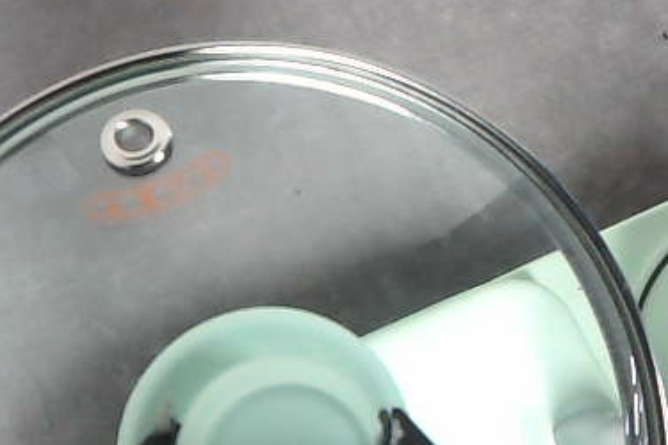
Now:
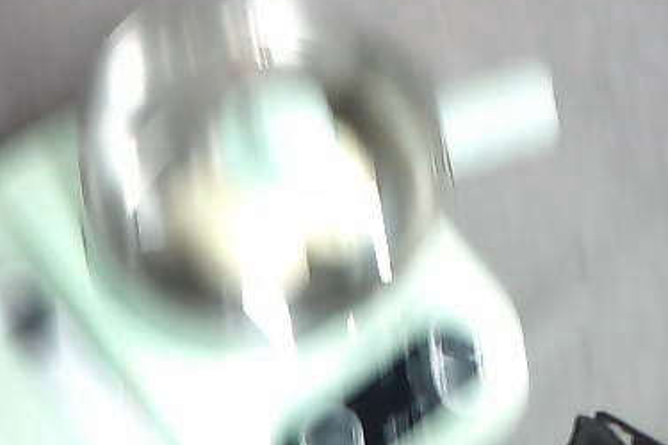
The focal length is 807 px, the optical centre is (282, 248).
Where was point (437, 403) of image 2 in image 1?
out of view
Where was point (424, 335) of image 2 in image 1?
out of view
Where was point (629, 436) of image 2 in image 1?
on the gripper
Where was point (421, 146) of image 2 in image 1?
out of view
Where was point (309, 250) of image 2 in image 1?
out of view
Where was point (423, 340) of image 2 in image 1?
out of view
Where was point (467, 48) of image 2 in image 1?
out of view
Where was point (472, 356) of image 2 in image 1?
out of view
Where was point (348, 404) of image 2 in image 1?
out of view
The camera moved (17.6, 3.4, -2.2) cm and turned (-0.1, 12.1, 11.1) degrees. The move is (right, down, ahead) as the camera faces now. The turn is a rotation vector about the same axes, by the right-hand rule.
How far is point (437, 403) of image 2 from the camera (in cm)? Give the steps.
Match in image 1: out of view, so can't triangulate
Estimated depth ≈ 40.9 cm
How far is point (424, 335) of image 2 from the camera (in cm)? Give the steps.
Match in image 1: out of view, so can't triangulate
Estimated depth ≈ 41.3 cm
